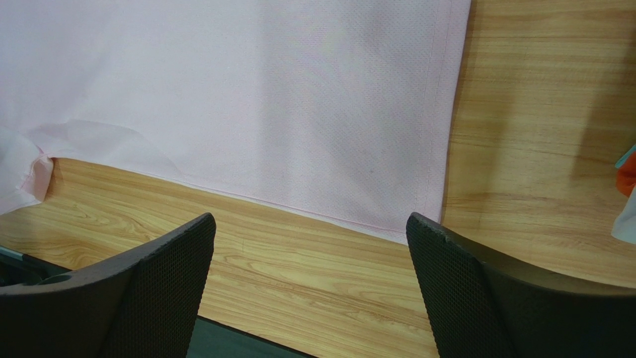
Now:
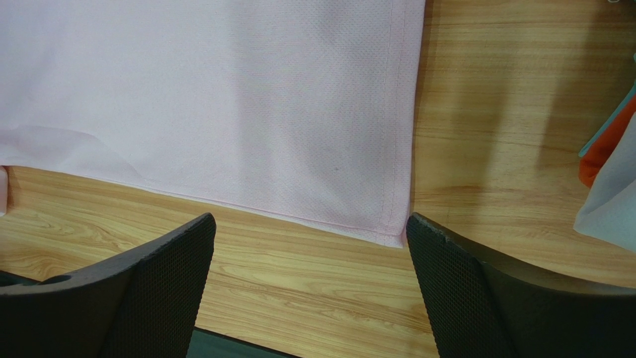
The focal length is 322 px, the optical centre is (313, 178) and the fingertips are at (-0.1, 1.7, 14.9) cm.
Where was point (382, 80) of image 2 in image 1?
[422, 87]
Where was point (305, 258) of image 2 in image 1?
[334, 258]
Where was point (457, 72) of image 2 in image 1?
[495, 83]
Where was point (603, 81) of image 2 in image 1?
out of view
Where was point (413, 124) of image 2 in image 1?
[450, 131]
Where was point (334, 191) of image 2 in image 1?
[368, 192]
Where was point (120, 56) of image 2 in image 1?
[171, 58]
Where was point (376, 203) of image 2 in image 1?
[408, 206]
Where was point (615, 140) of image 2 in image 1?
out of view
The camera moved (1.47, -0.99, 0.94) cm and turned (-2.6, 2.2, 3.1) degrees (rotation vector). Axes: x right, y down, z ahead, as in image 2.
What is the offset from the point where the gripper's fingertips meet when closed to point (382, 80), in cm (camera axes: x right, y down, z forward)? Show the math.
Same point in image 1: (422, 87)
Lens distortion: small
Corrected for the turn = (422, 87) rotated by (2.6, -2.2, -3.1) degrees = (404, 67)
Shift in x = 404 - 382 = 22 px
Pixels from centre = 404 - 313 = 91 px
Depth = (focal length · move right - pixels from centre · move ahead) / shift = (322 · 1.47 - 91 · 0.94) / 22 = (473.34 - 85.54) / 22 = 387.8 / 22 = 17.6 cm
Right of the camera = (x - centre x) · depth / focal length = (382 - 313) · 17.6 / 322 = 3.8 cm
Down from the camera = (y - centre y) · depth / focal length = (80 - 178) · 17.6 / 322 = -5.4 cm
Offset = (right, down, depth) - fingertips = (3.8, -5.4, 17.6) - (-0.1, 1.7, 14.9) = (3.9, -7.1, 2.7) cm
If I closed now, would that point be between the fingertips? no
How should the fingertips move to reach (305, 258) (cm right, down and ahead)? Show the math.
Same point in image 1: (334, 258)
Lens distortion: small
Corrected for the turn = (334, 258) rotated by (2.6, -2.2, -3.1) degrees = (325, 242)
Shift in x = 325 - 305 = 20 px
Pixels from centre = 325 - 313 = 12 px
Depth = (focal length · move right - pixels from centre · move ahead) / shift = (322 · 1.47 - 12 · 0.94) / 20 = (473.34 - 11.28) / 20 = 462.06 / 20 = 23.1 cm
Right of the camera = (x - centre x) · depth / focal length = (305 - 313) · 23.1 / 322 = -0.6 cm
Down from the camera = (y - centre y) · depth / focal length = (258 - 178) · 23.1 / 322 = 5.7 cm
Offset = (right, down, depth) - fingertips = (-0.6, 5.7, 23.1) - (-0.1, 1.7, 14.9) = (-0.5, 4.0, 8.2) cm
If I closed now, would that point be between the fingertips? no
